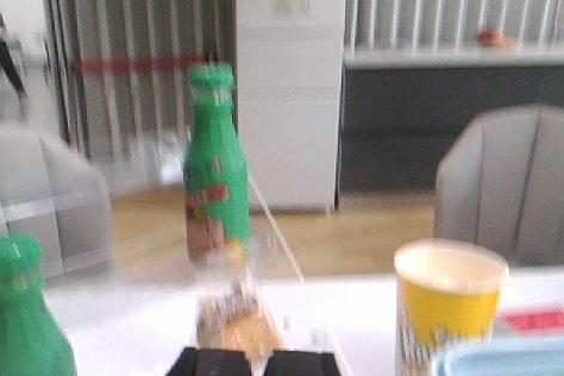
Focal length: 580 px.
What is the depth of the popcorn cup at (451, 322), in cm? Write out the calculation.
Actual size: about 9.9 cm
Edge pixels: (397, 323), (491, 322)
Apparent size = sqrt((491 - 397)^2 + (323 - 322)^2) = 94 px
Distance from the camera = focal length * actual size / apparent size = 580 * 9.9 / 94 = 61.1 cm
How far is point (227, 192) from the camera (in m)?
0.555
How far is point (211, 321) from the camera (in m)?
0.540
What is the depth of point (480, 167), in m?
1.711
